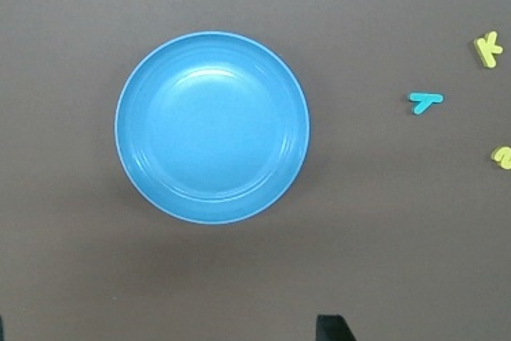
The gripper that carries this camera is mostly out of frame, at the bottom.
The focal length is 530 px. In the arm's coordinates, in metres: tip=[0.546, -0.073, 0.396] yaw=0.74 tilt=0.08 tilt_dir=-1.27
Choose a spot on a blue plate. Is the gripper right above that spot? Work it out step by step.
Blue plate: at (213, 113)
Where the gripper would land: (197, 127)
Gap right in the image ≈ 0.017 m
Gap up in the image ≈ 0.014 m
Image right, in the arm's axes = (cos(yaw), sin(yaw)) = (cos(0.74), sin(0.74)) = (0.738, 0.674)
Image up, in the arm's axes = (-sin(yaw), cos(yaw)) = (-0.674, 0.738)
Move = gap right · image right + gap up · image up = 0.017 · (0.738, 0.674) + 0.014 · (-0.674, 0.738) = (0.003, 0.022) m
Target = tip + move = (0.546, -0.073) + (0.003, 0.022) = (0.549, -0.051) m
Distance to move = √(0.003² + 0.022²) = 0.022 m
Lined up (within 0.02 m)? 0.022 ≥ 0.02, so no
